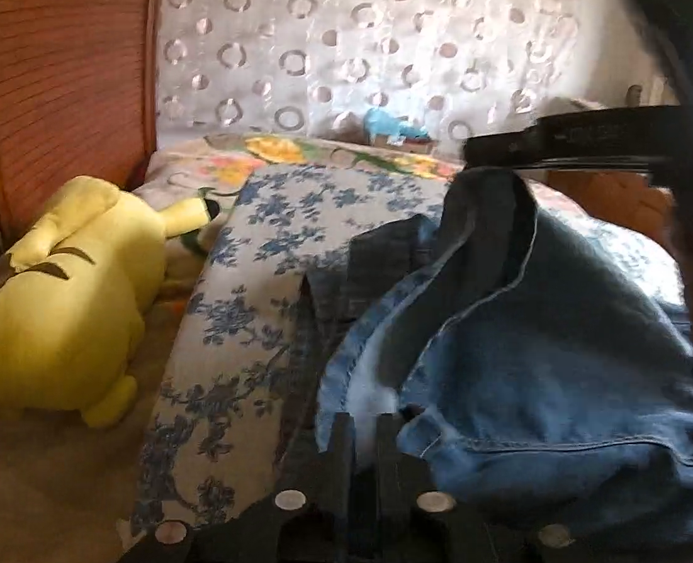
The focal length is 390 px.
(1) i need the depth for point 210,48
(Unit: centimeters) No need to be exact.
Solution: Looks like 161 centimeters.
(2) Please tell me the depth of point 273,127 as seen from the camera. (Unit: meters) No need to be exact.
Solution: About 1.90 meters.
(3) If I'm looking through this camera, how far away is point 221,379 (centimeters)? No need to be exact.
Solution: It's 20 centimeters away.
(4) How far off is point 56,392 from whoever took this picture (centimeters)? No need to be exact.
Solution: Somewhere near 30 centimeters.
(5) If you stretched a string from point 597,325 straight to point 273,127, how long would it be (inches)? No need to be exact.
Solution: approx 78 inches
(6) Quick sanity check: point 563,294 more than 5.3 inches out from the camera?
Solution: Yep.
